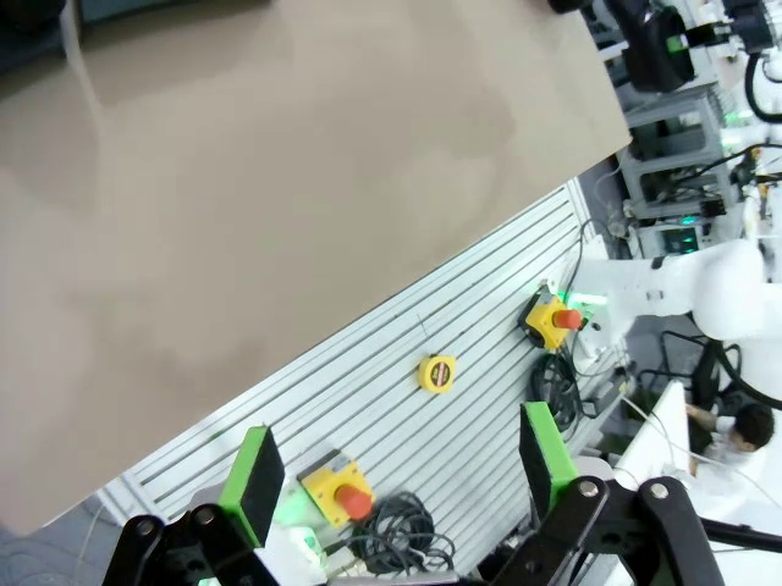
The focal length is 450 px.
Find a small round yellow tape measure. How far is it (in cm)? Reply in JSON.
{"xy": [435, 369], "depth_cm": 69.1}
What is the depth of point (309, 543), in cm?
54.9
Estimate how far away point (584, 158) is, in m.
0.717
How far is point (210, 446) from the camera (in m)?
0.522
